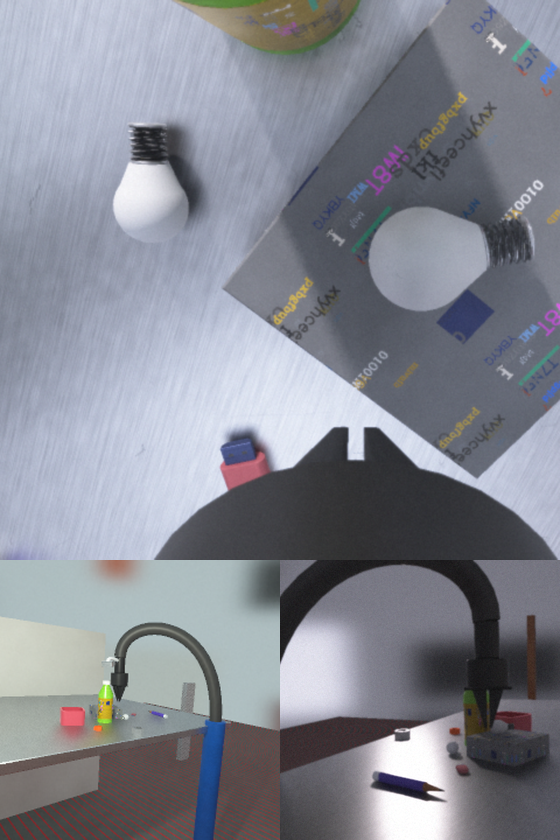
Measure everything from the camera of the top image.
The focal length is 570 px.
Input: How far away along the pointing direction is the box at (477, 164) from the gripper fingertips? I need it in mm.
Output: 21 mm.
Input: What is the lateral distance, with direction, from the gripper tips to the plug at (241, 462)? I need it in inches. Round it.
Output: 2 in left.
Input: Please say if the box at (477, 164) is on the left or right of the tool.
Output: Right.
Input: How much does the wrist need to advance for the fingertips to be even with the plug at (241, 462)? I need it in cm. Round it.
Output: 6 cm.
